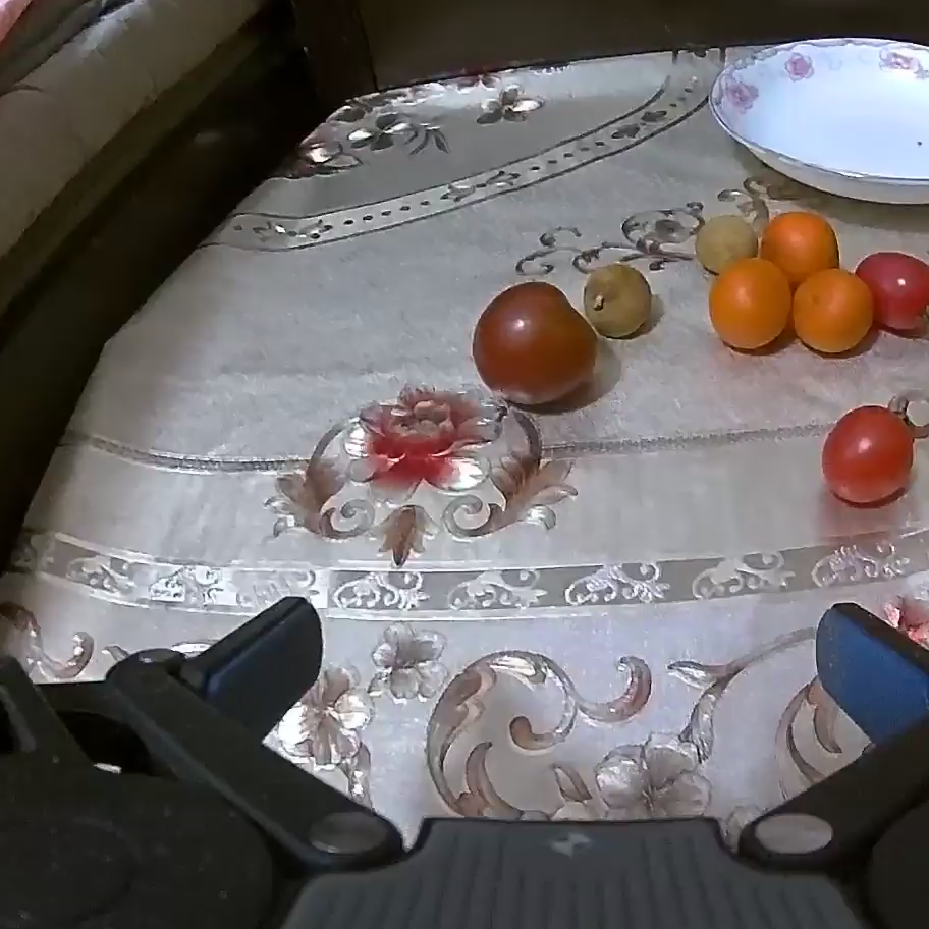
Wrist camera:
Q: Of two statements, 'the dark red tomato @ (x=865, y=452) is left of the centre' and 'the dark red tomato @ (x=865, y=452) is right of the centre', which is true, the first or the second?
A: the second
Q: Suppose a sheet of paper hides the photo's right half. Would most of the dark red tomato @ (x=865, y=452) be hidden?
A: yes
